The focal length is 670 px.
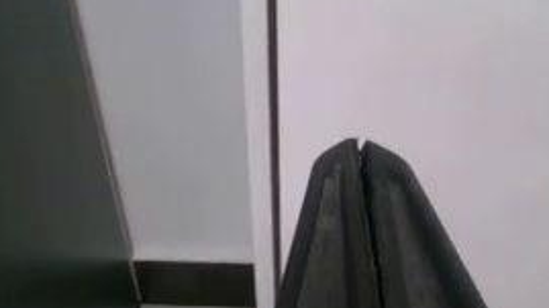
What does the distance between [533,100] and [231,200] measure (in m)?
0.469

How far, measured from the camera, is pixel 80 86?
22.55 inches

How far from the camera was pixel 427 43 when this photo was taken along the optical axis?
9.06 inches

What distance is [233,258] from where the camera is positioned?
0.738 m

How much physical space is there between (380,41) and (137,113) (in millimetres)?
425

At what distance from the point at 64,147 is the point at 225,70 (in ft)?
0.478

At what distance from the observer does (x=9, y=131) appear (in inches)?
17.66

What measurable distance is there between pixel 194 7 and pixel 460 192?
0.333m

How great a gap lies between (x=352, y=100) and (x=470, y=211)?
0.078m

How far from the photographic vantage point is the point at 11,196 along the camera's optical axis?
454 millimetres

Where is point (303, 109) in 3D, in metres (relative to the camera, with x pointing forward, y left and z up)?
(0.250, -0.010, 0.016)

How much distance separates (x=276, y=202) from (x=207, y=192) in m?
0.404

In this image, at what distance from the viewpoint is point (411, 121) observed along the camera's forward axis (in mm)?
252

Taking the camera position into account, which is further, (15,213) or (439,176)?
(15,213)

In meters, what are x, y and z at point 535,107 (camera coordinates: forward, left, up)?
(0.246, -0.095, 0.017)

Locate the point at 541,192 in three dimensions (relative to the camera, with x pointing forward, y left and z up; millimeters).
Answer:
(273, -109, -16)

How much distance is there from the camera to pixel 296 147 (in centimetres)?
26.3

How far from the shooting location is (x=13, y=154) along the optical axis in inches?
17.96

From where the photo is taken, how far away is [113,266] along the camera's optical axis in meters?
0.673
